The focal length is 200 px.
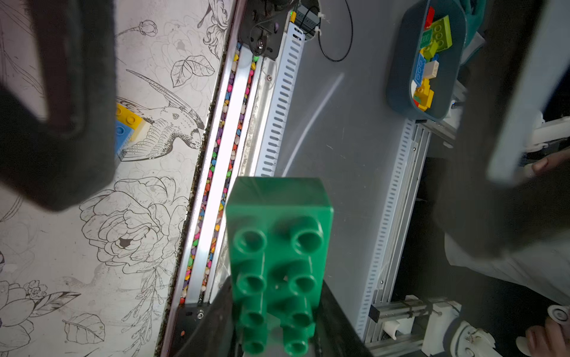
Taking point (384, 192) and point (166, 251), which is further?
point (384, 192)

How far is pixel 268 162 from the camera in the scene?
0.367 meters

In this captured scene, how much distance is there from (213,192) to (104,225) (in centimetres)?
14.9

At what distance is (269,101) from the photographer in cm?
35.4

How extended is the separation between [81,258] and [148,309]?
4.72 inches

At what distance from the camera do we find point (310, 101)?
390 mm

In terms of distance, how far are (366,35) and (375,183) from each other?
314mm

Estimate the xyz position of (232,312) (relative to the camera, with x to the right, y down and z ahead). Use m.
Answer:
(-0.015, 0.044, 0.068)

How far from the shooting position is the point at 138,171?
0.937 feet

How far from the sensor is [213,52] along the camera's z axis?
31.0 centimetres

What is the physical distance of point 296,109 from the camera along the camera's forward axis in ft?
1.243

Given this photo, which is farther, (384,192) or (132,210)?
(384,192)

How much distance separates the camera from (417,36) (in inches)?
16.88

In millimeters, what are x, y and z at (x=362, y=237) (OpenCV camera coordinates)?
(217, 146, 504)

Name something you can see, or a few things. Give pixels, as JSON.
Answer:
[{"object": "dark green brick", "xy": [279, 235]}]

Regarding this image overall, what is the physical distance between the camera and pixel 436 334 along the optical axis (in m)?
0.638

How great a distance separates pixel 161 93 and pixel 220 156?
117 millimetres

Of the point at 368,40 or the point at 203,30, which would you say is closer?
the point at 203,30
